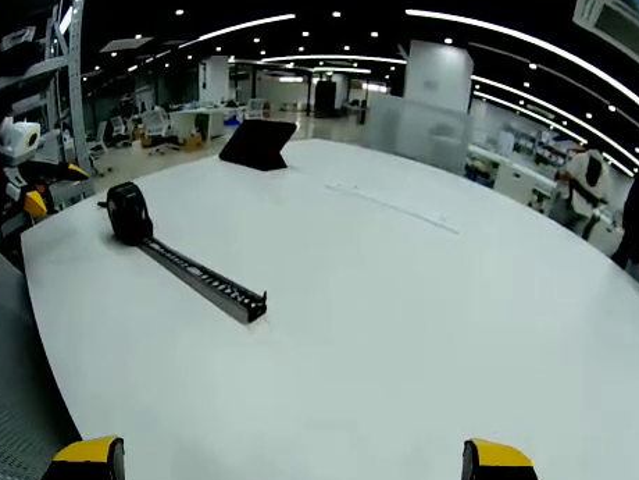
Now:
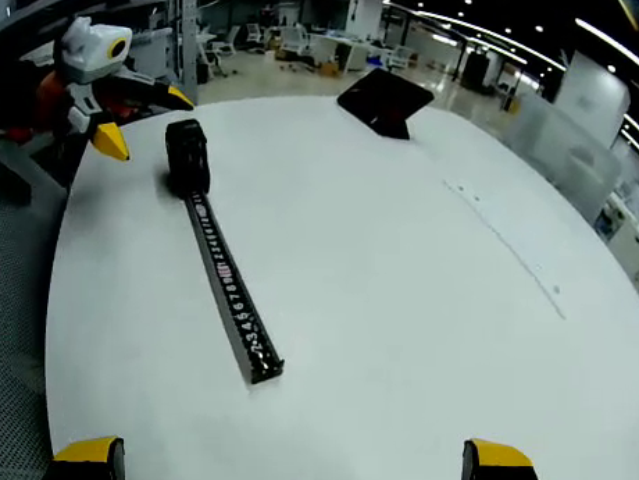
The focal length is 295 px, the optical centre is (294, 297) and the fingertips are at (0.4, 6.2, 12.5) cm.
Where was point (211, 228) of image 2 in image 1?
[169, 253]
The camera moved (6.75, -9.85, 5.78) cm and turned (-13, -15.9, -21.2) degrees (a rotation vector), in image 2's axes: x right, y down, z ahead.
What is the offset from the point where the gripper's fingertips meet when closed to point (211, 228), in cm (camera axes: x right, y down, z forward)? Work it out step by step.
In image 1: (169, 253)
Lens distortion: too large to triangulate
Estimated depth ≈ 28.6 cm
Right of the camera ≈ -8.4 cm
Down from the camera ≈ -7.0 cm
Offset = (right, down, depth) − fingertips = (-8.4, -7.0, 28.6) − (0.4, 6.2, 12.5) = (-8.8, -13.2, 16.1) cm
Between the fingers? no
